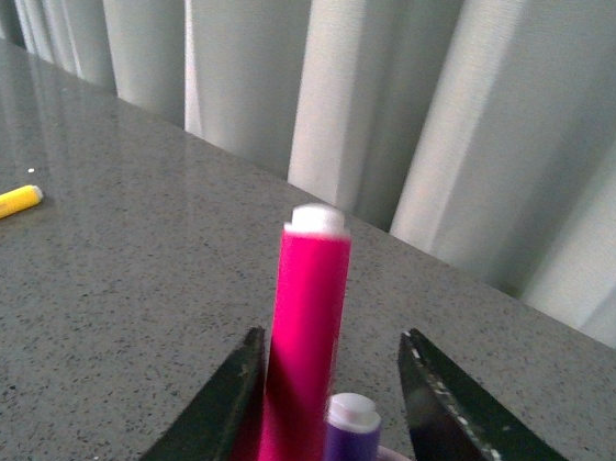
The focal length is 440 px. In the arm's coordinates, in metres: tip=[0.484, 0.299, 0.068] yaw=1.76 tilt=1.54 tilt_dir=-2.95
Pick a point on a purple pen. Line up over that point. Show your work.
Purple pen: at (351, 420)
Where the gripper would land: (322, 340)
Gap right in the picture ≈ 0.010 m
Gap up in the picture ≈ -0.008 m
Picture right, in the arm's axes = (cos(yaw), sin(yaw)) = (cos(1.76), sin(1.76)) = (-0.188, 0.982)
Picture up, in the arm's axes = (-sin(yaw), cos(yaw)) = (-0.982, -0.188)
Move = gap right × picture right + gap up × picture up = 0.010 × (-0.188, 0.982) + (-0.008) × (-0.982, -0.188) = (0.006, 0.011) m
New position = tip + move = (0.484, 0.299) + (0.006, 0.011) = (0.490, 0.310) m
Distance to move = √(0.006² + 0.011²) = 0.013 m
Lined up to begin with (within 0.02 m)? 0.013 < 0.02, so yes
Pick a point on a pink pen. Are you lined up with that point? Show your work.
Pink pen: at (315, 243)
Where the gripper would land: (322, 340)
Gap right in the picture ≈ -0.005 m
Gap up in the picture ≈ -0.005 m (measured parallel to the ground, though from here the point appears above the landing spot)
Picture right, in the arm's axes = (cos(yaw), sin(yaw)) = (cos(1.76), sin(1.76)) = (-0.188, 0.982)
Picture up, in the arm's axes = (-sin(yaw), cos(yaw)) = (-0.982, -0.188)
Move = gap right × picture right + gap up × picture up = -0.005 × (-0.188, 0.982) + (-0.005) × (-0.982, -0.188) = (0.006, -0.004) m
New position = tip + move = (0.484, 0.299) + (0.006, -0.004) = (0.490, 0.295) m
Distance to move = √(0.006² + (-0.004)²) = 0.007 m
Lined up (within 0.02 m)? 0.007 < 0.02, so yes
